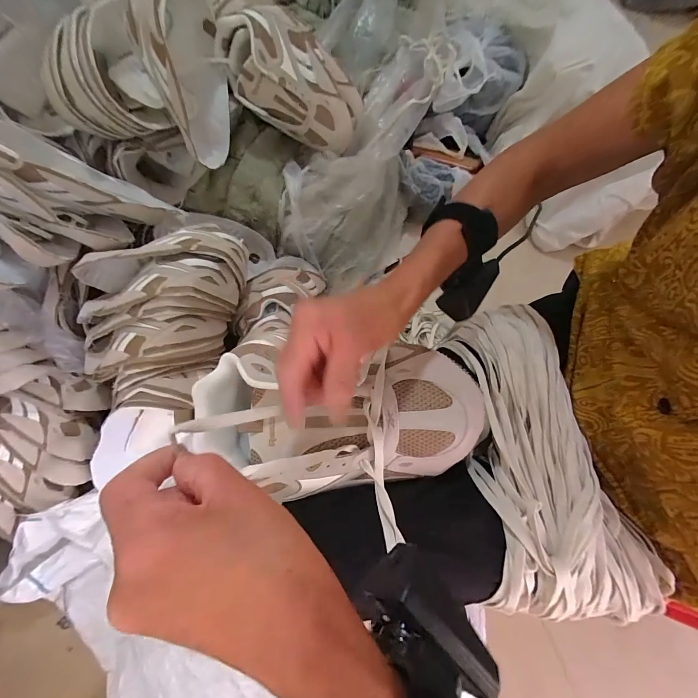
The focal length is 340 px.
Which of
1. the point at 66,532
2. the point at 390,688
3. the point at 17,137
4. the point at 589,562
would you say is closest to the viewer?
the point at 390,688

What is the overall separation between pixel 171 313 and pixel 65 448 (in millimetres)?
342

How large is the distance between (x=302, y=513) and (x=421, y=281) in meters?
0.213

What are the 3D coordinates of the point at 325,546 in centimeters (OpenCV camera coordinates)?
(-1.9, 15.4, 26.3)

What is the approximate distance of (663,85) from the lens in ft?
0.674

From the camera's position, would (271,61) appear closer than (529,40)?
Yes

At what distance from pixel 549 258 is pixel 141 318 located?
85.0 cm

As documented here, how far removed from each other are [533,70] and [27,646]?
4.975 ft

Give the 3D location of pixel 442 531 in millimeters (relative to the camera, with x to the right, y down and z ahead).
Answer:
(79, 154, 284)

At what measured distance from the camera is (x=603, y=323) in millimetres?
321

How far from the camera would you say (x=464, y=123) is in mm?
782

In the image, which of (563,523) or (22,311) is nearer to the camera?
(563,523)

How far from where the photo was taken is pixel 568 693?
1.872ft

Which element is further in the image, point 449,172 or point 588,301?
point 449,172

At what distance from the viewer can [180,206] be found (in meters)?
0.705

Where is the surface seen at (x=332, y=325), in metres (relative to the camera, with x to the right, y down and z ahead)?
(-0.010, -0.015, 0.211)

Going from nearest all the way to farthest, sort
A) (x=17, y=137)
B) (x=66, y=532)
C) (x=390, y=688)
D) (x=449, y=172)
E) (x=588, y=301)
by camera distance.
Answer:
(x=390, y=688), (x=588, y=301), (x=17, y=137), (x=66, y=532), (x=449, y=172)

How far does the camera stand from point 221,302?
0.557m

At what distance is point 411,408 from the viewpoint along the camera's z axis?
0.296 meters

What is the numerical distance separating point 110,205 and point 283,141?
1.193 ft

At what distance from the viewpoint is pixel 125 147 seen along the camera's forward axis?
602 millimetres

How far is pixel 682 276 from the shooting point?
0.219 m

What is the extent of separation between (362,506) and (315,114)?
26.62 inches
